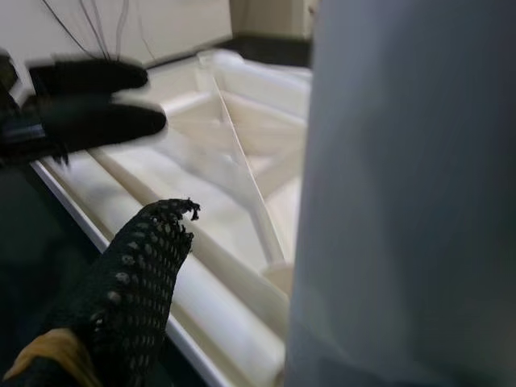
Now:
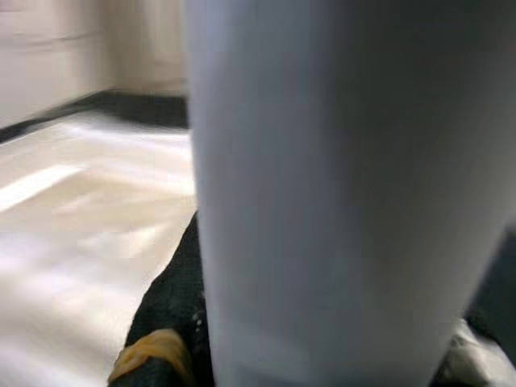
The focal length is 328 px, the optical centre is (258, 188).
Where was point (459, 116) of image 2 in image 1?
out of view
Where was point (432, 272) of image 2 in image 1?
out of view
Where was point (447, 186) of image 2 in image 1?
out of view
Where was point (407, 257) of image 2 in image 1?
out of view
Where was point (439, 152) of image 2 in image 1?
out of view
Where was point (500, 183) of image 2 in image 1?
out of view
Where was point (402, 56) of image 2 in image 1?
out of view
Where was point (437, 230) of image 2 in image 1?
out of view
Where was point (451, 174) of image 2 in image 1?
out of view
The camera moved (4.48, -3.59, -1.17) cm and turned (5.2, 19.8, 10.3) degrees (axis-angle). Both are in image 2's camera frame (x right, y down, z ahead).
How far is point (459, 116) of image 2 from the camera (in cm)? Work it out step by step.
In image 1: out of view, so can't triangulate
Depth by eye ≈ 4.5 cm
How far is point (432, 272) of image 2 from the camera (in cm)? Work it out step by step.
In image 1: out of view, so can't triangulate
Depth by eye ≈ 5.7 cm
